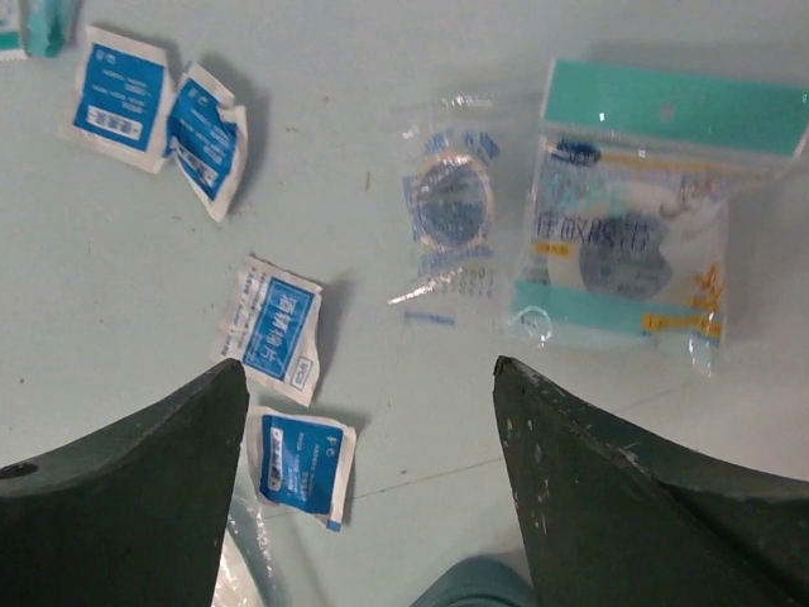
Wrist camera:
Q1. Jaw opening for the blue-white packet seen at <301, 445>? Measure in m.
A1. 0.044 metres

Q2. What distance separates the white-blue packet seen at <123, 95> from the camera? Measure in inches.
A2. 9.0 inches

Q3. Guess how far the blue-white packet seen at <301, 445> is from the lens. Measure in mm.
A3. 227 millimetres

